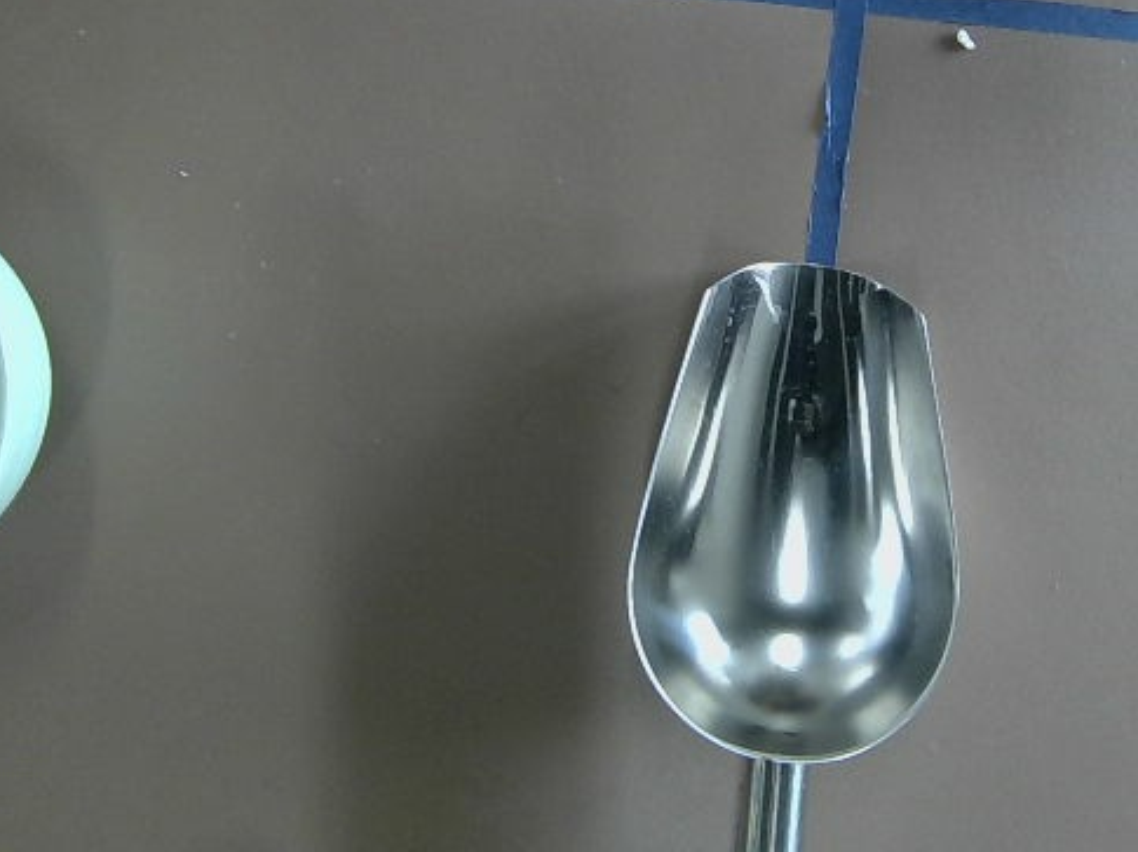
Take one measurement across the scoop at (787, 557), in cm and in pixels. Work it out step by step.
True size ≈ 10.1 cm
Endpoints: (632, 557), (953, 557)
Size in pixels = 953 − 632 = 321 px
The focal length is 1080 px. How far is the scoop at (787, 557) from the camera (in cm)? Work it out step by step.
Distance from the camera = focal length × true size / size in pixels = 1080 × 10.1 / 321 = 34.0 cm
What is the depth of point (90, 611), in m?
0.365
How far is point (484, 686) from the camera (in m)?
0.361
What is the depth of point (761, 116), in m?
0.359
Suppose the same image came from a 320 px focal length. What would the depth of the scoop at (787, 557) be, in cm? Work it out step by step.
Distance from the camera = focal length × true size / size in pixels = 320 × 10.1 / 321 = 10.1 cm
